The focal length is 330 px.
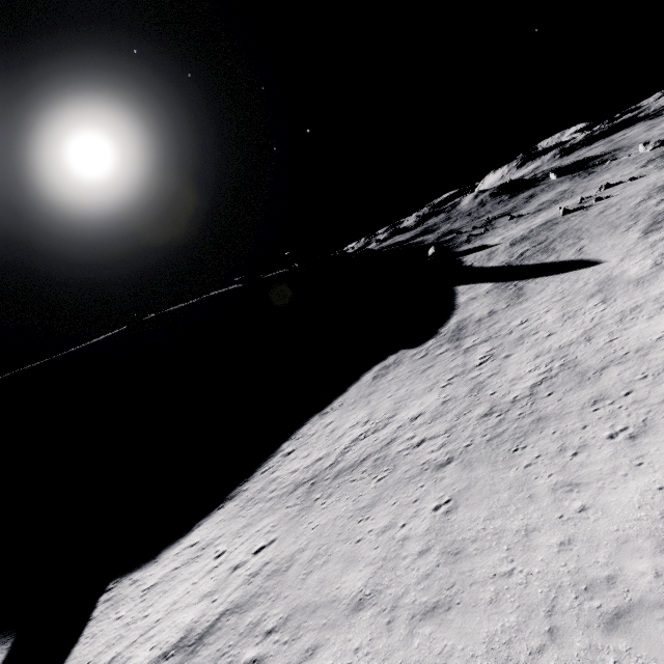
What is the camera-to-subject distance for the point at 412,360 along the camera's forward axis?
31.0 meters

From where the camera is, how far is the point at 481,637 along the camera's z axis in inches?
309

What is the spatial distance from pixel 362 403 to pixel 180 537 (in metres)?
16.1

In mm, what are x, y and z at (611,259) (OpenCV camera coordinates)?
(24463, -6309, 29047)

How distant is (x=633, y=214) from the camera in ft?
117

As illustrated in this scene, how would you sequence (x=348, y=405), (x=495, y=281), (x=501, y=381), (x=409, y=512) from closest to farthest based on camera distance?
(x=409, y=512) < (x=501, y=381) < (x=348, y=405) < (x=495, y=281)

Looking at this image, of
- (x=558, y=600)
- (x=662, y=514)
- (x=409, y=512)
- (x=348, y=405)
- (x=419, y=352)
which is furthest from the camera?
(x=419, y=352)

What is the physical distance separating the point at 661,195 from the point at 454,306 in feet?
79.8

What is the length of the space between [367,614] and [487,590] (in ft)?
11.9

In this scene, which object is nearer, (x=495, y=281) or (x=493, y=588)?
(x=493, y=588)

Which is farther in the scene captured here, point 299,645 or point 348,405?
point 348,405

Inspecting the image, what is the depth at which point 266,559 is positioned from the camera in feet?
50.8

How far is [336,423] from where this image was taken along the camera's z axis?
86.4ft

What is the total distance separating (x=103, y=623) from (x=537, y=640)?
22079mm

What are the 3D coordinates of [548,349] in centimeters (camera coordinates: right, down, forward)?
(1335, 106, 2048)

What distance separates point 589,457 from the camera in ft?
36.6

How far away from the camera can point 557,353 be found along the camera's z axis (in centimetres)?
1934

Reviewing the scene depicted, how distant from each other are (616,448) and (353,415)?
56.5ft

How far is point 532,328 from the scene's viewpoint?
24906 millimetres

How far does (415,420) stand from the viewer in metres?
20.2

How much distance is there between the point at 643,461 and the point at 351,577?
32.9 feet

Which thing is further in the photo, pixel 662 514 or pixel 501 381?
pixel 501 381

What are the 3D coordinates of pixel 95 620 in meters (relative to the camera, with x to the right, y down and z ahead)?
(-13.14, 16.09, 18.48)
